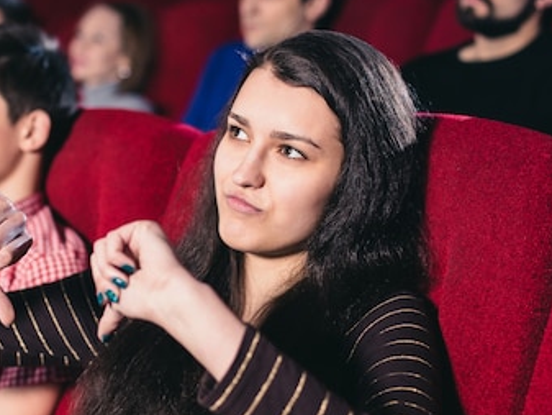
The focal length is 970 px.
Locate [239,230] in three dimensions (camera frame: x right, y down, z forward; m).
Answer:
(-0.03, 0.02, 0.71)

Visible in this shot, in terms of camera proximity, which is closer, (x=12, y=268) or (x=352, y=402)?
(x=352, y=402)

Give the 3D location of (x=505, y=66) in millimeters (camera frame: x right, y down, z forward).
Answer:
(345, -212, 1510)

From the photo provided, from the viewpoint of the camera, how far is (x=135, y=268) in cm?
63

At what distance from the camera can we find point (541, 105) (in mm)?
1419

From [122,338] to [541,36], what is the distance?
0.97m

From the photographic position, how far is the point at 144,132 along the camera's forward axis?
38.7 inches

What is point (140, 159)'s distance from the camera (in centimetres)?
97

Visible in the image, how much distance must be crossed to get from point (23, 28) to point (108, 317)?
53 cm

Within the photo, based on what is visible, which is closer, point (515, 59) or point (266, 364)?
point (266, 364)

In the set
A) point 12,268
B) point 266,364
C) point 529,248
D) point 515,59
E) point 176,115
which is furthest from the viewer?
point 176,115

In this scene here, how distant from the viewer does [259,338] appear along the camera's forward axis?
0.58 m

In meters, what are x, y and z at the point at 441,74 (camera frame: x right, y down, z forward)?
(0.26, -0.21, 1.56)

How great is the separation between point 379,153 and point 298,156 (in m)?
0.06

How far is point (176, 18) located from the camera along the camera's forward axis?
2.06m

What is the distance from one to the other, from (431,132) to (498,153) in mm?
72

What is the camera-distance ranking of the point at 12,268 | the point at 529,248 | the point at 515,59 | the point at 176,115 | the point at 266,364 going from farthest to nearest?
the point at 176,115 > the point at 515,59 > the point at 12,268 > the point at 529,248 > the point at 266,364

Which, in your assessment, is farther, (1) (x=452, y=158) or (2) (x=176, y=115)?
(2) (x=176, y=115)

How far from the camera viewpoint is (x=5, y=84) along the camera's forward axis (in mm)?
1041

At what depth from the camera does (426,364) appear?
0.65 meters

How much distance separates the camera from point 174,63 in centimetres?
203

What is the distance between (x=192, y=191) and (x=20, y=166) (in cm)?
25

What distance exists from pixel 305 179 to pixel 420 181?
0.12 meters
